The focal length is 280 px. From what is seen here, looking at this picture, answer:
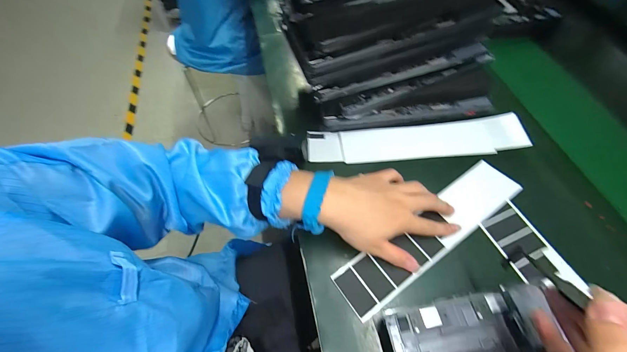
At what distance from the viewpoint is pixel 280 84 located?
1.607 feet

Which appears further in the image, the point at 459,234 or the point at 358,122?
the point at 358,122

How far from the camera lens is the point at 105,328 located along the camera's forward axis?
0.20 meters

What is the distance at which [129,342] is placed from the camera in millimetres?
209

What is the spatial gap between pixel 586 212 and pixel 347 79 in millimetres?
348

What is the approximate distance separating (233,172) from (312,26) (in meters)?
0.18

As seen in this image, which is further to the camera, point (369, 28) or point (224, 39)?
point (224, 39)

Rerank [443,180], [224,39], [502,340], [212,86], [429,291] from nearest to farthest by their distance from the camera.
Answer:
[502,340], [429,291], [443,180], [224,39], [212,86]

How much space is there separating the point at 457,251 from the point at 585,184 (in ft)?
0.67

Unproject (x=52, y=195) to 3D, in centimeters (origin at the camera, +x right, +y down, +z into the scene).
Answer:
(-21.6, 1.6, 23.0)

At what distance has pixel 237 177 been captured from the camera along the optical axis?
30.3cm

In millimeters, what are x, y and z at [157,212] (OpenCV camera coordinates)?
(-183, 43, 326)

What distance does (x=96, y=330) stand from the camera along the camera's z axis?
0.633 ft

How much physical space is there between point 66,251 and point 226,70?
0.95 m

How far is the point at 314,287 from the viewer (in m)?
0.32

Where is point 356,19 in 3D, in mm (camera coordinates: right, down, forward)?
(45, -163, 289)

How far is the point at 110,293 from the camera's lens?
0.21 m

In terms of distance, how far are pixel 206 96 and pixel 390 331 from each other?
61.48 inches

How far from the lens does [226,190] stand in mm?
305

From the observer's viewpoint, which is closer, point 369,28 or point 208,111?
point 369,28

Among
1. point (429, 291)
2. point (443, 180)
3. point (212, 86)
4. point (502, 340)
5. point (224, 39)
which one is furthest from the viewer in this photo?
point (212, 86)

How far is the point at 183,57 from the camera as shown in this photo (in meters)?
0.99

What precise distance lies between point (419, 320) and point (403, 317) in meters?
0.01
